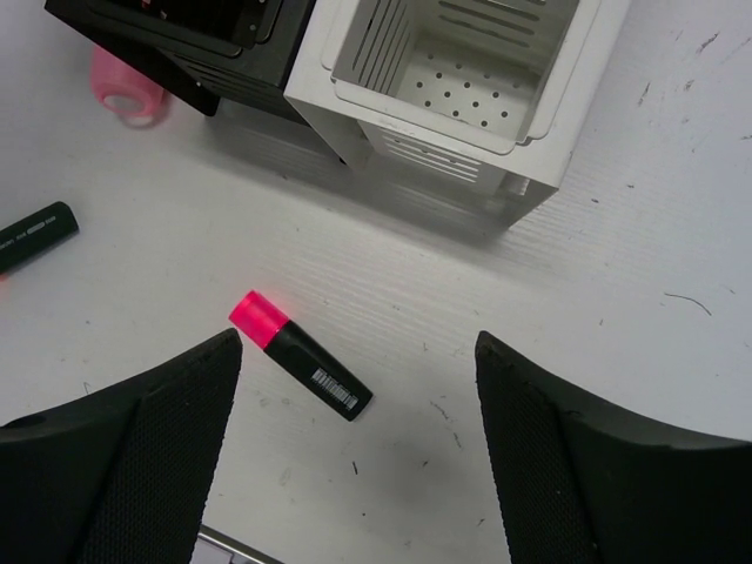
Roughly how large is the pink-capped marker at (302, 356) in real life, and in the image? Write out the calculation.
Physical size: about 10.3 cm
Edges: (240, 303), (362, 408)
Size in the image = sqrt((362 - 240)^2 + (408 - 303)^2) = 161 px
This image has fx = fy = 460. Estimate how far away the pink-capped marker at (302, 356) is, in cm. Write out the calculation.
Distance = focal length * physical size / size in the image = 460 * 10.3 / 161 = 29.4 cm
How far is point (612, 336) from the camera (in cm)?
27.9
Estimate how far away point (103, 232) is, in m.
0.325
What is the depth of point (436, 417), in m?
0.296
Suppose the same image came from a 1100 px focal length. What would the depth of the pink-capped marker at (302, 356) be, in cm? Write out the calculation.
Distance = focal length * physical size / size in the image = 1100 * 10.3 / 161 = 70.4 cm
